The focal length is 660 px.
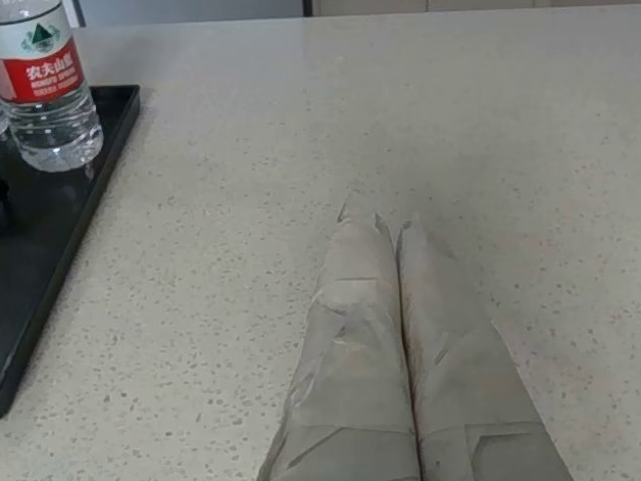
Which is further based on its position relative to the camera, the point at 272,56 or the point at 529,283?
the point at 272,56

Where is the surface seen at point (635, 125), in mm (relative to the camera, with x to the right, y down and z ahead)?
(242, -88, 503)

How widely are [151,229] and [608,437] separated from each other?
0.304 m

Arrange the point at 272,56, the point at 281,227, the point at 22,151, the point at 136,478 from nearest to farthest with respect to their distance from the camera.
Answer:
the point at 136,478, the point at 281,227, the point at 22,151, the point at 272,56

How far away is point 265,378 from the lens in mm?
340

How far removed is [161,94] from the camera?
0.583 meters

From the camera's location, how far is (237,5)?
66.71 inches

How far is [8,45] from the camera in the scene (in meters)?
0.460

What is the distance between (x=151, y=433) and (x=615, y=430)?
0.225 meters

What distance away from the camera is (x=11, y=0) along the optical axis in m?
0.442

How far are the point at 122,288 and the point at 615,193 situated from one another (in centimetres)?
32.7

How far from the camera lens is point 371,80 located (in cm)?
58.2

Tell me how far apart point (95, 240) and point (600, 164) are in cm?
35.3

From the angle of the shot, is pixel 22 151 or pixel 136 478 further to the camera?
pixel 22 151

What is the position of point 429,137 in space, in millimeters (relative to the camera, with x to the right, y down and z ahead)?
(83, -78, 506)

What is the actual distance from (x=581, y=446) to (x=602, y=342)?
0.069 meters

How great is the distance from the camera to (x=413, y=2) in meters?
1.816

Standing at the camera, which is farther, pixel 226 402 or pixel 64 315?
pixel 64 315

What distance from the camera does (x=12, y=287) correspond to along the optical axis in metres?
0.406

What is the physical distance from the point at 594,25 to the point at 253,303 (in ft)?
1.569

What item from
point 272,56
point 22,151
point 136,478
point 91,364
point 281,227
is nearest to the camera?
point 136,478

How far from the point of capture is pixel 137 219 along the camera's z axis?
45.0cm

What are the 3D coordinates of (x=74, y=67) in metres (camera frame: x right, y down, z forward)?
(-0.179, -0.124, 0.486)
